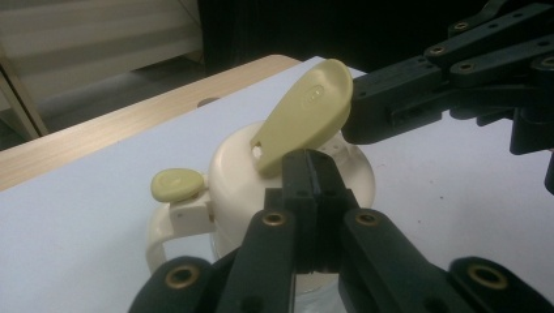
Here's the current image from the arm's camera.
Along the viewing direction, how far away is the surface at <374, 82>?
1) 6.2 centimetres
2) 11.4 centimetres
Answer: 2
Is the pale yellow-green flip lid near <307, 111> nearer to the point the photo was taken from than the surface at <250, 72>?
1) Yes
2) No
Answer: 1
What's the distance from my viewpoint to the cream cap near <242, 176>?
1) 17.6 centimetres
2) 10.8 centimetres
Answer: 2
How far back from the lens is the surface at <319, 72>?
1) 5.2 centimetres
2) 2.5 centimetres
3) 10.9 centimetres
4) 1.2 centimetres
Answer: 3
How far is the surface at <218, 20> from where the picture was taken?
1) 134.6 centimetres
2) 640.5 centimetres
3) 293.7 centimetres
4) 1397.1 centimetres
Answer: 1
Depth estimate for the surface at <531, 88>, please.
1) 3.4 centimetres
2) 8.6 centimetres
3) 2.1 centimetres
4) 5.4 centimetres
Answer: 2
